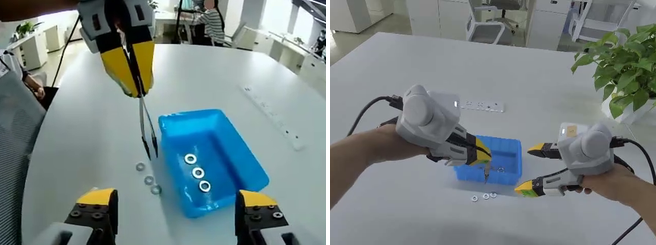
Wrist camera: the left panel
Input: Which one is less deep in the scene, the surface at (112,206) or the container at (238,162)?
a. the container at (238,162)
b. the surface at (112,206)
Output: b.
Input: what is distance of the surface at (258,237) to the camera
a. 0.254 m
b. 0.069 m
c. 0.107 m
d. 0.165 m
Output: b.
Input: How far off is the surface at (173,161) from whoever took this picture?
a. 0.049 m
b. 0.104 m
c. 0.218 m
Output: c.
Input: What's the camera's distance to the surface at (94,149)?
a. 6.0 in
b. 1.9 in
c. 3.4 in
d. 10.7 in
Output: d.
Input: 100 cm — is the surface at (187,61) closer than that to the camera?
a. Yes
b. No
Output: a.
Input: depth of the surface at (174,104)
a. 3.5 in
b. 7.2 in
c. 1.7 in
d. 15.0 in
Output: d.
